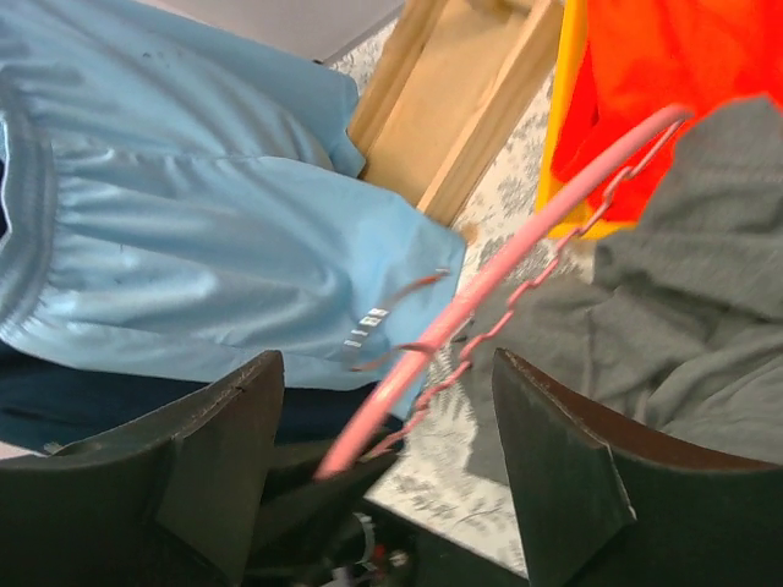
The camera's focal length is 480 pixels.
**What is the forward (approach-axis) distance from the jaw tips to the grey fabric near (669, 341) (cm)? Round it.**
10 cm

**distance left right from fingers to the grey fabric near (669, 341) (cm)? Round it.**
right by 18 cm

